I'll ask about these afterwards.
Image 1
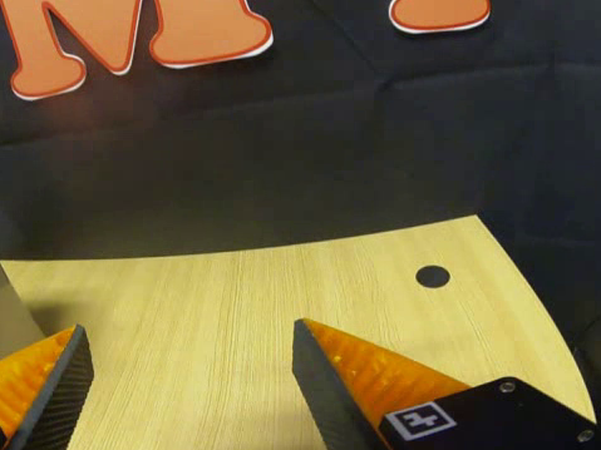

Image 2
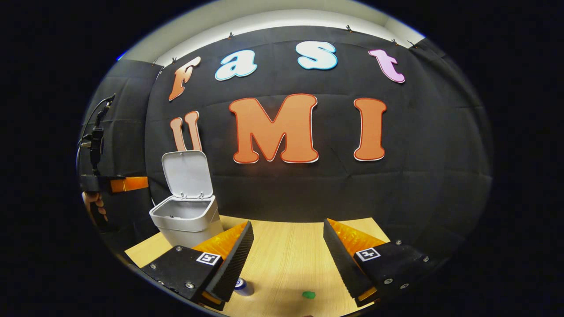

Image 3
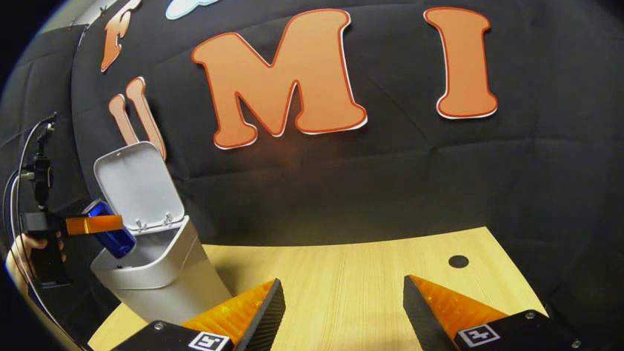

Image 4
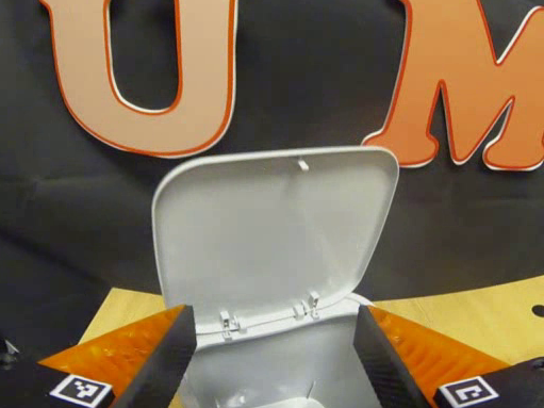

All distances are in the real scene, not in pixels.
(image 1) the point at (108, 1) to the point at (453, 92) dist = 39.4 centimetres
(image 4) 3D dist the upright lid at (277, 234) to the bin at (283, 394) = 39.8 centimetres
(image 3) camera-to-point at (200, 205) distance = 60.0 centimetres
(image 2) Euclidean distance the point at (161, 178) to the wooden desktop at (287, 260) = 85.5 centimetres
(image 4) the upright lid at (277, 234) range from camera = 27.0 centimetres
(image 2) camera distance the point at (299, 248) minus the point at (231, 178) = -16.9 centimetres
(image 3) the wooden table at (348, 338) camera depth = 30.2 centimetres
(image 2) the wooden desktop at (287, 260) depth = 40.6 centimetres
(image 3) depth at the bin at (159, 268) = 24.6 centimetres
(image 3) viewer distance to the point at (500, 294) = 28.3 centimetres
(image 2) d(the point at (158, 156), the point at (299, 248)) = 92.0 centimetres
